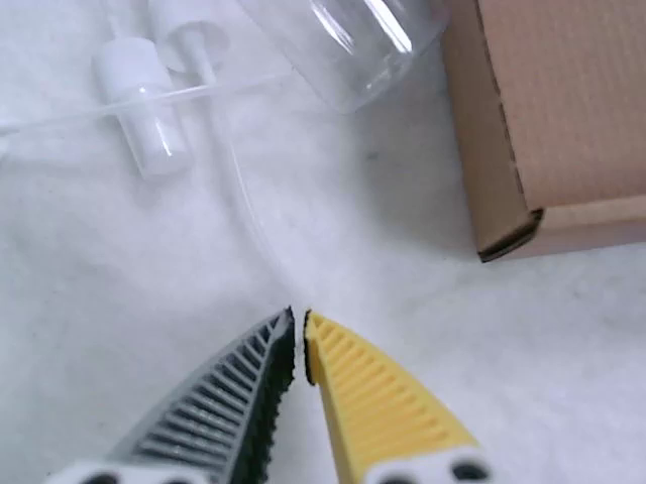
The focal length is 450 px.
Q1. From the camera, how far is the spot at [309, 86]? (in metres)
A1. 0.171 metres or so.

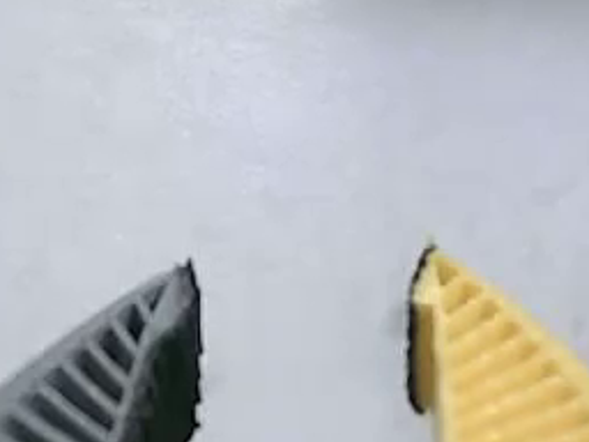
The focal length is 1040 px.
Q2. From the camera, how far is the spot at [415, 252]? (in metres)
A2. 0.304 metres or so.

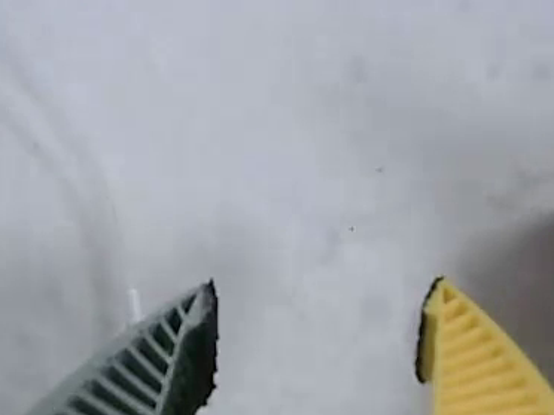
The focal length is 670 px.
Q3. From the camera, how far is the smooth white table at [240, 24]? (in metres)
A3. 0.231 metres or so.

